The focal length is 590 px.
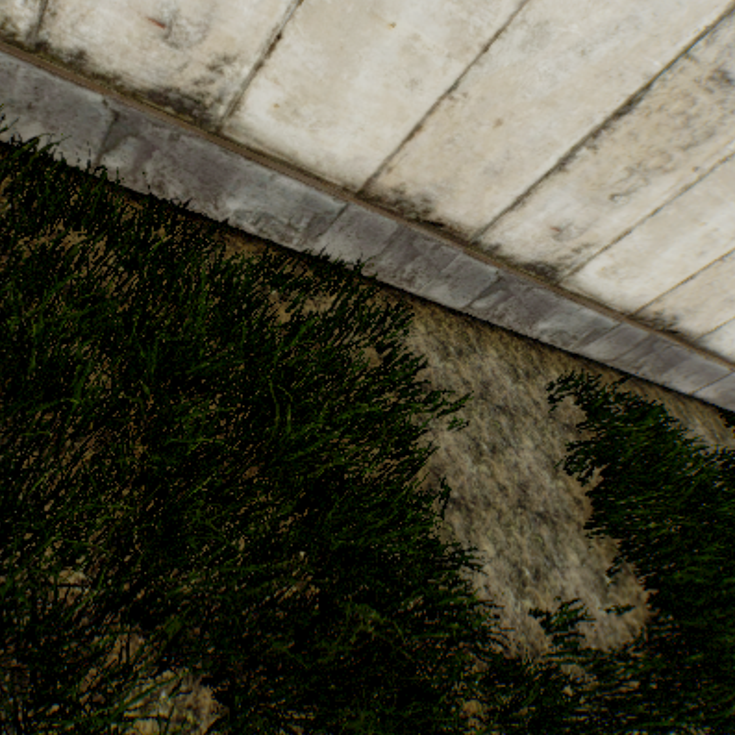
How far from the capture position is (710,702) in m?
5.06

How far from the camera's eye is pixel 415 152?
4.28 m

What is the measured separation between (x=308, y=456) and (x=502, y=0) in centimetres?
296

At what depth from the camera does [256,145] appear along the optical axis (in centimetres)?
394

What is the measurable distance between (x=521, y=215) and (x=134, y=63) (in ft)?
10.8

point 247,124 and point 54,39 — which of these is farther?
point 247,124

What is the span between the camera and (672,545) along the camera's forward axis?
19.0ft

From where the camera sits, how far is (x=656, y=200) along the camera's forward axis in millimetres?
5251

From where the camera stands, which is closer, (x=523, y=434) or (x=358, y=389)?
(x=358, y=389)

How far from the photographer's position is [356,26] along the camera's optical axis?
11.1ft

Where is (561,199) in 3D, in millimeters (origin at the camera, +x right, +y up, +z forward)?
(1589, 1430, 5004)

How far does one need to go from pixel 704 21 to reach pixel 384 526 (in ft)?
12.5

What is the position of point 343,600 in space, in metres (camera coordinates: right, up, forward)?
(-0.16, -1.23, 3.44)

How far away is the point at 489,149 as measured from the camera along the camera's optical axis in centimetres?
440

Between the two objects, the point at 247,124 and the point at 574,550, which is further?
the point at 574,550

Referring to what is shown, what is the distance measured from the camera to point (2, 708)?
7.52ft

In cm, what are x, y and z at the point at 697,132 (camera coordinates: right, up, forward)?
(250, 183, 467)

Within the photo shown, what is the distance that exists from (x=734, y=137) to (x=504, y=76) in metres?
2.12

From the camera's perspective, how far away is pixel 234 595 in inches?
113

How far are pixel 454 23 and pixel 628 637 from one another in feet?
15.4

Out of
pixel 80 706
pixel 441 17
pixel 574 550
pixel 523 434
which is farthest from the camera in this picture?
pixel 523 434

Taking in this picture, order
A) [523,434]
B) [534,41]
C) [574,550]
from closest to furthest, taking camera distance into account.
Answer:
[534,41], [574,550], [523,434]

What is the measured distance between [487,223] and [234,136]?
232 centimetres
